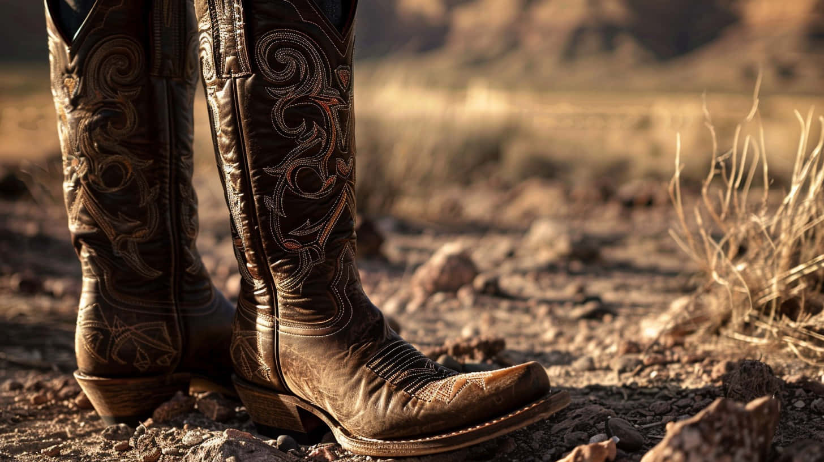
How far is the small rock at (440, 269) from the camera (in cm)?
199.2
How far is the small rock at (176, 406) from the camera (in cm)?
133.0
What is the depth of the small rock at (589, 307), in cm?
176.0
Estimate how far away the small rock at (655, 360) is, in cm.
143.0
